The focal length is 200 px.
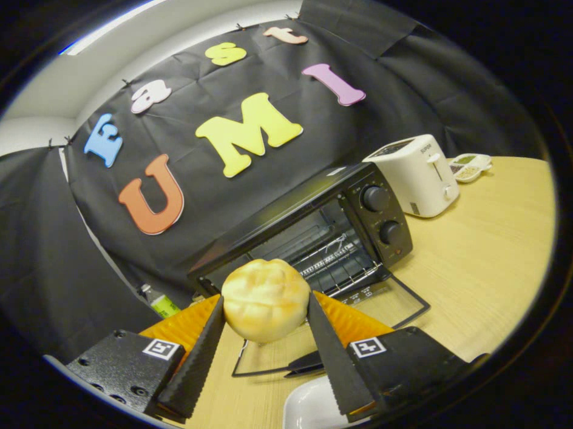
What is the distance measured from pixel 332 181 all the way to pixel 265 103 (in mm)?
621

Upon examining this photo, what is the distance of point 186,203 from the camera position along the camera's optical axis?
645mm

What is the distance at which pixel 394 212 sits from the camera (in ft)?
0.78

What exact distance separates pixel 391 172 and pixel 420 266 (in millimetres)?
204

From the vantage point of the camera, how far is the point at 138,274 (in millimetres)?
639

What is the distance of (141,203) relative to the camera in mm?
636

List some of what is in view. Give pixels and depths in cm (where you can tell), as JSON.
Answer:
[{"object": "bun", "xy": [265, 299], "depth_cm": 11.8}, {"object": "rack", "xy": [332, 261]}, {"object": "toaster oven", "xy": [335, 234]}]

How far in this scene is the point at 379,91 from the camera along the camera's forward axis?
25.90 inches

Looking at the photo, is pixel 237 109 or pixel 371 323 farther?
pixel 237 109

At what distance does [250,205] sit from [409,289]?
53.8cm

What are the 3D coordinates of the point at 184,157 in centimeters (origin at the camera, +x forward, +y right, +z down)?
(65.9, -38.3, -25.5)

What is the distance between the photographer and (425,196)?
29.7 cm

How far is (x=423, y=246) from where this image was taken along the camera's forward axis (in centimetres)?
27.8

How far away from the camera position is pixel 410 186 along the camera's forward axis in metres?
0.32

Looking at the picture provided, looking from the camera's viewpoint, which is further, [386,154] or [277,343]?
[386,154]

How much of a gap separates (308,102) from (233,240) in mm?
680

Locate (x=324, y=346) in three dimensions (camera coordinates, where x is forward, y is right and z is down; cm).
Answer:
(8.5, 2.3, 8.2)

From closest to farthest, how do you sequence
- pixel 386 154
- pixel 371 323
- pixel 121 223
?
pixel 371 323 < pixel 386 154 < pixel 121 223
